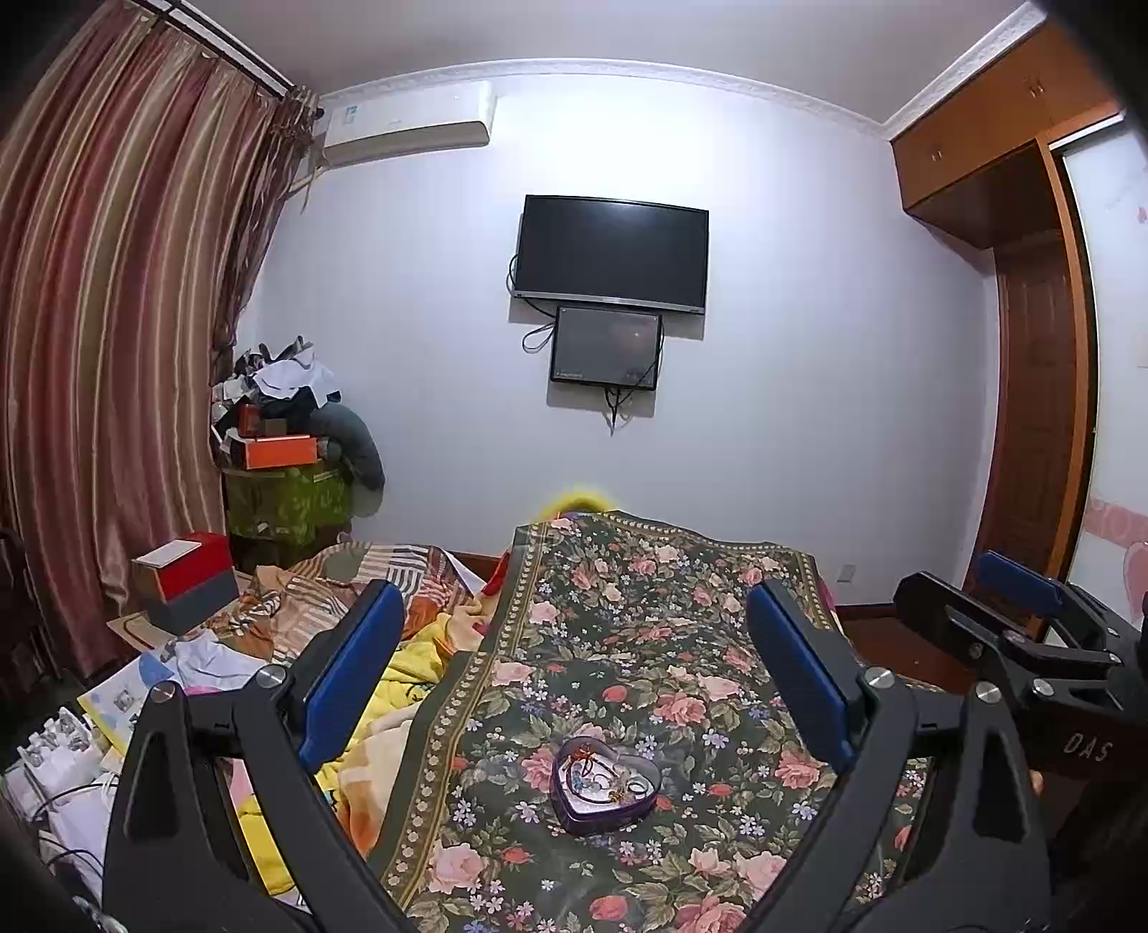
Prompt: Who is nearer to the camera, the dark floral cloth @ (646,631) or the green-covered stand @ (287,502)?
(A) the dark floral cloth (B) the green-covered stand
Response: A

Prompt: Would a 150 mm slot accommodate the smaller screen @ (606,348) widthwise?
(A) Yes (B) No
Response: B

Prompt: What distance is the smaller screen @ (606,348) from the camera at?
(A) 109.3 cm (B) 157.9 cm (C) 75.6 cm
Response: B

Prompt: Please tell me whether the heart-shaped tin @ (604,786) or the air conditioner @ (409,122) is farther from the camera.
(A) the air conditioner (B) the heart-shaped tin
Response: A

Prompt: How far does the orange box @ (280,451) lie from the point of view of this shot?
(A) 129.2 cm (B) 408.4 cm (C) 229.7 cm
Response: A

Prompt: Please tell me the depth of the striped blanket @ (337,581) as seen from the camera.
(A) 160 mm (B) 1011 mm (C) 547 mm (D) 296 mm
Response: B

